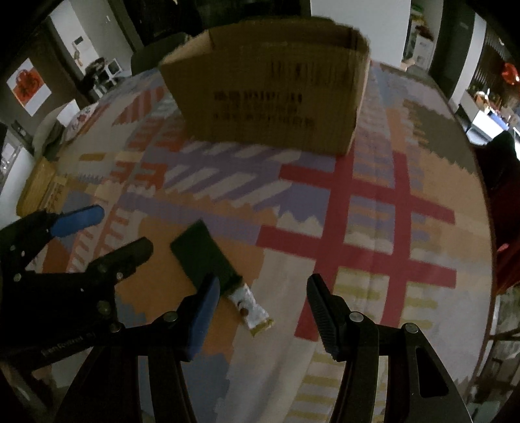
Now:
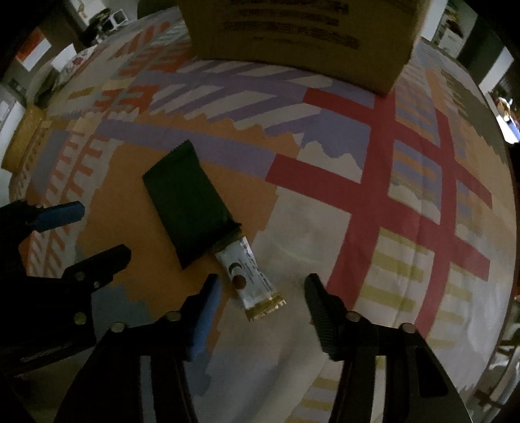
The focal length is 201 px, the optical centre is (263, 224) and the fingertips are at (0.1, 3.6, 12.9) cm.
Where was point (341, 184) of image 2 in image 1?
[307, 241]
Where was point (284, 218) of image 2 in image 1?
[269, 269]
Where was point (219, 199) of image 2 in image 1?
[226, 260]
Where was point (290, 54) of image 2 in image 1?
[266, 136]
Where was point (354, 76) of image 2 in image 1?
[317, 146]
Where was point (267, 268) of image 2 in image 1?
[261, 304]
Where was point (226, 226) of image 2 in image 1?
[233, 279]
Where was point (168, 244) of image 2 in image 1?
[194, 291]
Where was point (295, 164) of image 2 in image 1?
[275, 231]
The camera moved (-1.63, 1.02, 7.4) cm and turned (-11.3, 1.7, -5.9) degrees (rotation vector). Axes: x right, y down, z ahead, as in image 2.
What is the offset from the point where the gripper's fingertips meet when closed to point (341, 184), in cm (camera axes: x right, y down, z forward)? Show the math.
In image 1: (307, 241)
Lens distortion: too large to triangulate
Estimated depth ≈ 13.8 cm
Right of the camera ≈ 5.8 cm
Down from the camera ≈ -2.9 cm
Offset = (right, down, depth) - fingertips = (5.8, -2.9, 13.8) - (0.1, 3.6, 12.9) = (5.7, -6.5, 0.9) cm
Is that point where the fingertips would close? no
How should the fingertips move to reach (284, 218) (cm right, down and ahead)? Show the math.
In image 1: (269, 269)
Lens distortion: small
Without the rotation = (269, 269) rotated by (11.3, -1.7, 5.9) degrees = (260, 229)
Shift in x = 260 - 284 = -24 px
Pixels from centre = 260 - 263 = -3 px
Depth = (focal length * move right - pixels from centre * move ahead) / shift = (201 * (-1.63) - (-3) * 7.4) / (-24) = (-327.63 - (-22.2)) / (-24) = -305.43 / (-24) = 12.7 cm
Right of the camera = (x - centre x) * depth / focal length = (284 - 263) * 12.7 / 201 = 1.3 cm
Down from the camera = (y - centre y) * depth / focal length = (218 - 224) * 12.7 / 201 = -0.4 cm
Offset = (right, down, depth) - fingertips = (1.3, -0.4, 12.7) - (0.1, 3.6, 12.9) = (1.2, -4.0, -0.2) cm
Is that point where the fingertips would close? no
